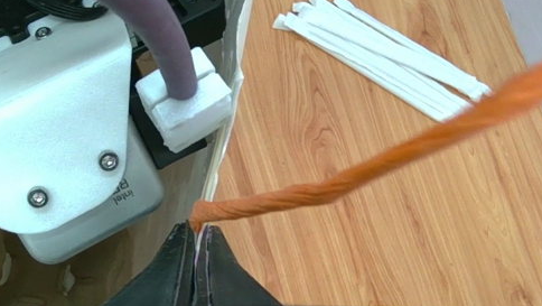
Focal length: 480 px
Q1. what is the distance from camera to the point at 197,20 minus the distance to the point at 26,163
Report lengths in centimeters.
A1. ~6.8 centimeters

Q2. From this vantage point, how far off is the point at 307,262, in centimeters?
A2. ~43.8 centimeters

Q3. Can you tell how far the point at 348,229 is from the camera, in centimeters?
A3. ~47.0 centimeters

Q4. Checking: how far is the point at 26,163 from the point at 249,107, in centimeters?
A4. ~34.9 centimeters

Q5. Distance from the point at 197,20 to the point at 348,229, in centimeters?
A5. ~33.0 centimeters

